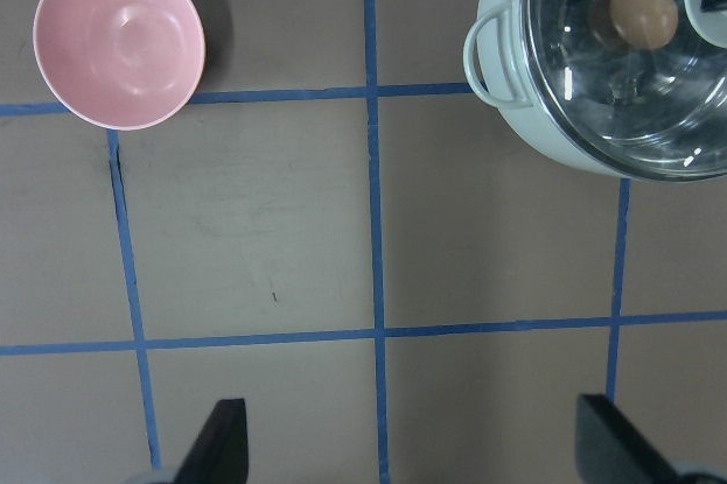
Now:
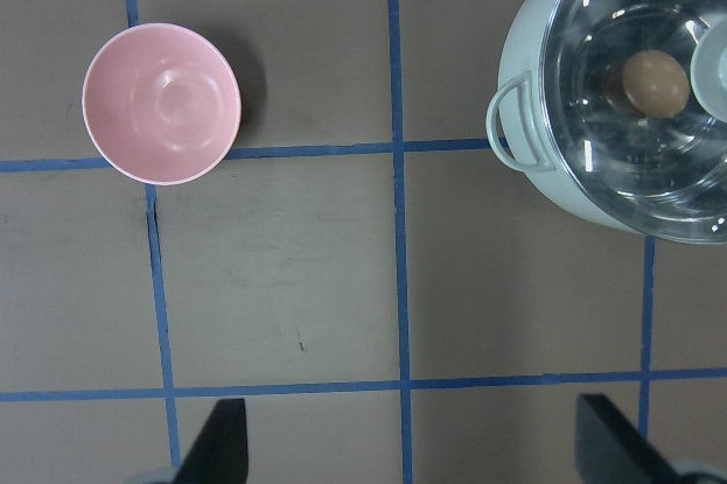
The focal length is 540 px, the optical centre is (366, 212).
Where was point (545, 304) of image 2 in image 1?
[520, 252]
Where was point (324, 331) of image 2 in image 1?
[298, 281]
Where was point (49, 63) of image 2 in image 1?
out of view
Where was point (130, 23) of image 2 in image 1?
out of view
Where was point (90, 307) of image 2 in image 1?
[54, 259]
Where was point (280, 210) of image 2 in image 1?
[250, 158]
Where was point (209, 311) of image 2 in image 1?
[179, 263]
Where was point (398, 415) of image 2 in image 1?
[373, 363]
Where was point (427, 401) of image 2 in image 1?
[401, 349]
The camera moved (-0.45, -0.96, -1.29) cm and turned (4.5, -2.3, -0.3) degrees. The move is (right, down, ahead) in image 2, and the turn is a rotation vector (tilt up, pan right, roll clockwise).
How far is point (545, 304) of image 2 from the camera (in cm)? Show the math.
Same point in image 1: (520, 252)
Lens distortion: small
Without the rotation = (520, 252) rotated by (-4.5, 2.3, 0.3) degrees = (545, 297)
Parallax in y = 297 - 304 = -7 px, too small to triangulate
Depth: about 53.0 cm
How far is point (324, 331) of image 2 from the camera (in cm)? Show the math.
Same point in image 1: (298, 281)
Lens distortion: small
Without the rotation = (298, 281) rotated by (-4.5, 2.3, 0.3) degrees = (319, 324)
Parallax in y = 324 - 331 = -7 px, too small to triangulate
Depth: about 53.7 cm
